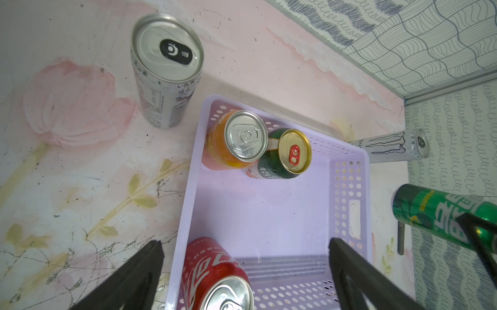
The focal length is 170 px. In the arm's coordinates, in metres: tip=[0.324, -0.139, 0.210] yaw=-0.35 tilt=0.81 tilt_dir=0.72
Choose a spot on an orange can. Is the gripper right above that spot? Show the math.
Orange can: pixel (235, 145)
Spot straight below the gripper: (187, 213)
Error right in the image ~ 0.025 m
Error up in the image ~ 0.074 m
Image right, in the arm's axes = (cos(yaw), sin(yaw)) = (cos(-0.35), sin(-0.35)) = (0.939, -0.343)
Image up, in the arm's axes = (-sin(yaw), cos(yaw)) = (0.343, 0.939)
Move = error right * image right + error up * image up = 0.025 * (0.939, -0.343) + 0.074 * (0.343, 0.939) = (0.049, 0.061) m
New position = tip + move = (0.324, -0.139) + (0.049, 0.061) = (0.373, -0.078) m
Distance to move = sqrt(0.049**2 + 0.061**2) = 0.078 m
Lined up (within 0.02 m)? 0.078 >= 0.02, so no
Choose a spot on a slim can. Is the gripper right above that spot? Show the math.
Slim can: pixel (166, 45)
Spot straight below the gripper: (187, 213)
Error right in the image ~ -0.049 m
Error up in the image ~ 0.135 m
Image right, in the arm's axes = (cos(yaw), sin(yaw)) = (cos(-0.35), sin(-0.35)) = (0.939, -0.343)
Image up, in the arm's axes = (-sin(yaw), cos(yaw)) = (0.343, 0.939)
Move = error right * image right + error up * image up = -0.049 * (0.939, -0.343) + 0.135 * (0.343, 0.939) = (0.000, 0.144) m
New position = tip + move = (0.324, -0.139) + (0.000, 0.144) = (0.324, 0.005) m
Distance to move = sqrt(0.000**2 + 0.144**2) = 0.144 m
Lined up (within 0.02 m)? 0.144 >= 0.02, so no
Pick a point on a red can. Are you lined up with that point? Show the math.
Red can: pixel (214, 279)
Spot straight below the gripper: (187, 213)
Error right in the image ~ 0.010 m
Error up in the image ~ -0.045 m
Image right, in the arm's axes = (cos(yaw), sin(yaw)) = (cos(-0.35), sin(-0.35)) = (0.939, -0.343)
Image up, in the arm's axes = (-sin(yaw), cos(yaw)) = (0.343, 0.939)
Move = error right * image right + error up * image up = 0.010 * (0.939, -0.343) + (-0.045) * (0.343, 0.939) = (-0.006, -0.046) m
New position = tip + move = (0.324, -0.139) + (-0.006, -0.046) = (0.318, -0.185) m
Distance to move = sqrt((-0.006)**2 + (-0.046)**2) = 0.046 m
Lined up (within 0.02 m)? 0.046 >= 0.02, so no
